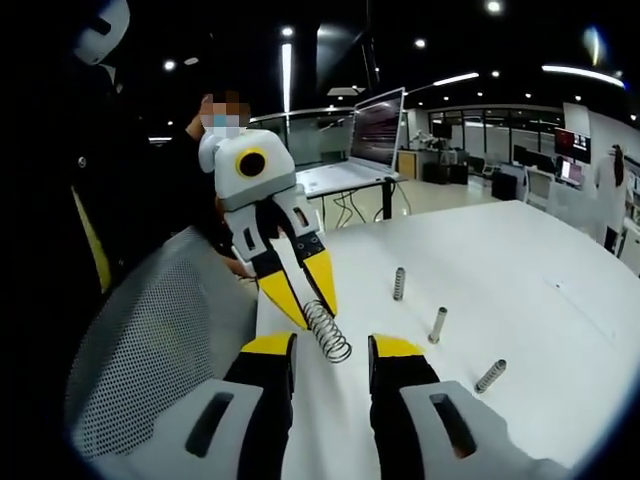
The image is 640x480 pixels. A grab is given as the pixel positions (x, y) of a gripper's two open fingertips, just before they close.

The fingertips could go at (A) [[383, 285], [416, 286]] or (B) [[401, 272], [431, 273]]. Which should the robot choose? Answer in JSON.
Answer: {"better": "A", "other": "misses"}

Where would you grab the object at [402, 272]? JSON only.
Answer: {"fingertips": [[387, 293], [410, 277]]}

